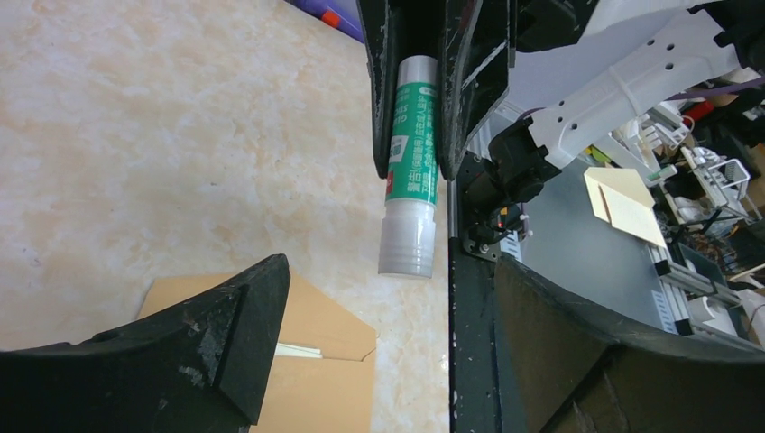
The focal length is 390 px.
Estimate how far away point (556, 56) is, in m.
0.734
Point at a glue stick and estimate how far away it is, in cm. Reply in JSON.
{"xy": [407, 243], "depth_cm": 13.5}
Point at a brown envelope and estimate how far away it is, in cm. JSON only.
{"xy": [317, 400], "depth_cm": 35.5}
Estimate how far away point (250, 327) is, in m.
0.110
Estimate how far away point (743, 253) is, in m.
3.175
